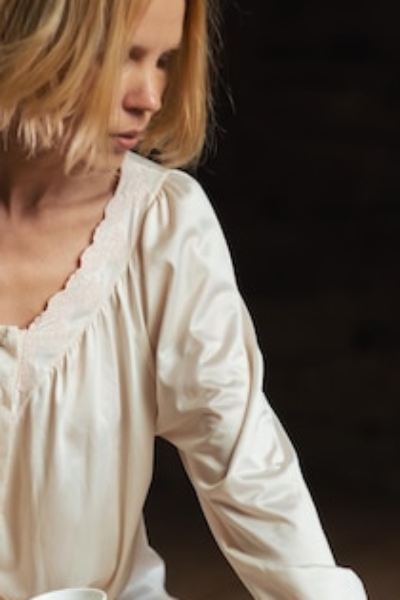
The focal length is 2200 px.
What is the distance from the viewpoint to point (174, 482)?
6338 mm

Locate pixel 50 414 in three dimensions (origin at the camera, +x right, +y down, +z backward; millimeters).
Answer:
(-198, 152, -2913)

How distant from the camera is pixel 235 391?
2.94 m

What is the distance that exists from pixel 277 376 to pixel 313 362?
12 centimetres

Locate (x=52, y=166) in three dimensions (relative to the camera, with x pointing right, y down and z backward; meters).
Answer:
(-0.20, -0.18, -3.01)

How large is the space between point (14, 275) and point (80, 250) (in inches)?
3.9

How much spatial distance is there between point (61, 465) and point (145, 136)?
1.58ft

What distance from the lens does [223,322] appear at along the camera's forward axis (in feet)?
9.78

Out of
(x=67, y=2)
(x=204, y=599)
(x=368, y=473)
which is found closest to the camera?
(x=67, y=2)

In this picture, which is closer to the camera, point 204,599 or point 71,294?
point 71,294

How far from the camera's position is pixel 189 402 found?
294 centimetres

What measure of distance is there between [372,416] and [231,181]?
104 cm

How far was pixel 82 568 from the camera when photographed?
2980 millimetres

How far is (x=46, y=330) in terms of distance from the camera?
293cm

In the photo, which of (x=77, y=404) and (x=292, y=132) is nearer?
(x=77, y=404)

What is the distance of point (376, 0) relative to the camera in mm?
7249

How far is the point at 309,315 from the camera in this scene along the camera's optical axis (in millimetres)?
7058

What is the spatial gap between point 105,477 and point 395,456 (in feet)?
12.0

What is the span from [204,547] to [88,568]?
2.45 metres

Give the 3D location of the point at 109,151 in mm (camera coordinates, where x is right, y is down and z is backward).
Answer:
(-118, -193, -2875)

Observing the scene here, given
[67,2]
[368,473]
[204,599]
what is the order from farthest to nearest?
[368,473] → [204,599] → [67,2]

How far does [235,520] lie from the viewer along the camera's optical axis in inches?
113
